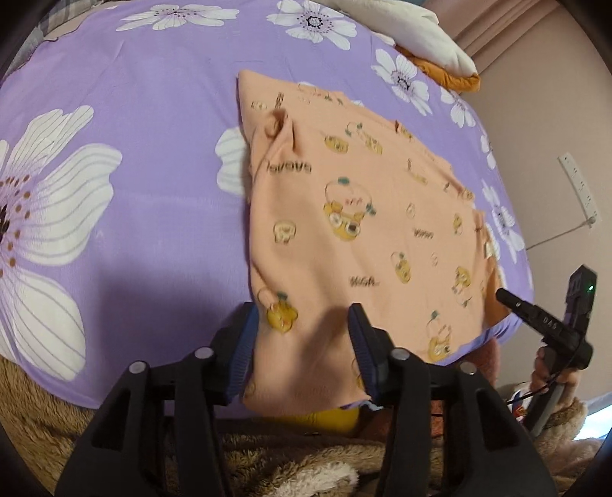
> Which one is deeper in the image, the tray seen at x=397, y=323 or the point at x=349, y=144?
Not found.
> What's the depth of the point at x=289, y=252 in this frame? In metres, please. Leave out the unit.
0.136
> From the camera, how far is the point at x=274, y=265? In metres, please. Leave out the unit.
0.129
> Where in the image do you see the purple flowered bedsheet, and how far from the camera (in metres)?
x=134, y=125, 0.121 m
